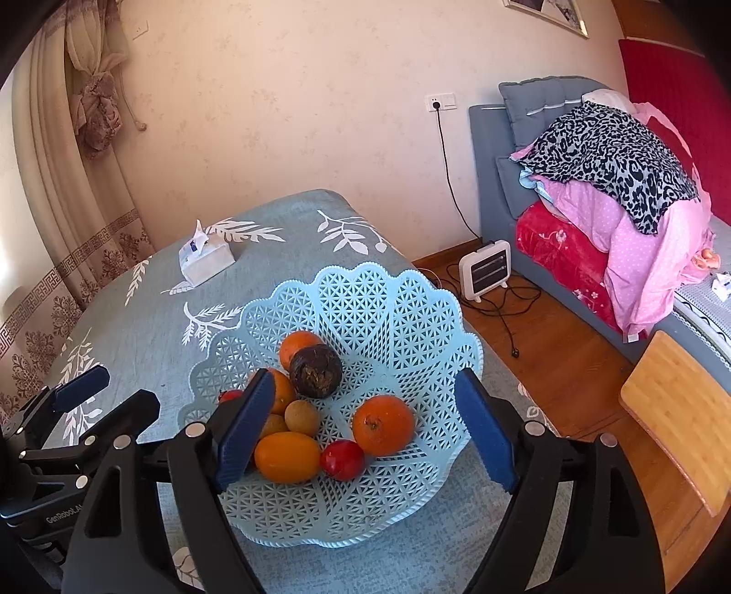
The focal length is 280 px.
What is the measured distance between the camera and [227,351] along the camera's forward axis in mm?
224

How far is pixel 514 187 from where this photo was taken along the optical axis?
3.806ft

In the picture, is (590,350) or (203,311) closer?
(203,311)

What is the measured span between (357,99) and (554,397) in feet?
4.812

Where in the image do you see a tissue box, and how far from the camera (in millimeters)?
(206, 258), 417 millimeters

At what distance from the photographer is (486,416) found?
0.255 feet

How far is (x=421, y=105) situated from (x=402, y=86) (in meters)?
0.136

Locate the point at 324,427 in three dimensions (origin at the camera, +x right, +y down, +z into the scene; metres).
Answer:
(-0.028, 0.093, 0.188)

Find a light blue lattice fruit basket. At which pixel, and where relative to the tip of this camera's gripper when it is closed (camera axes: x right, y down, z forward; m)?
[366,297], offset (0.002, -0.039, 0.109)

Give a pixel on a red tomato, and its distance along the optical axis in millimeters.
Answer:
[341,459], 146 millimeters

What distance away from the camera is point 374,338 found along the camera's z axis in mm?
233

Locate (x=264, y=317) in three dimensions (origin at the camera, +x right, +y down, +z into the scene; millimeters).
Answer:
(-89, 16, 247)

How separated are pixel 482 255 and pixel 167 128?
1.532 meters

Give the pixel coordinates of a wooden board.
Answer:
(676, 421)

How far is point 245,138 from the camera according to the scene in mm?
975

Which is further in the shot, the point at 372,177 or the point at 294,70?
the point at 372,177

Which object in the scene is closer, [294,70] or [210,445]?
[210,445]

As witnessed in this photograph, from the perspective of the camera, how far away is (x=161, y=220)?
1.008 metres

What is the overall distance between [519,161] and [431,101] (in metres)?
0.519

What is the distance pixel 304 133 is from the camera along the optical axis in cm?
104.4

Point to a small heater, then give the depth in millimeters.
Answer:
[485, 269], 1235 millimeters

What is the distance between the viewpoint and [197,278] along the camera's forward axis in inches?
16.46
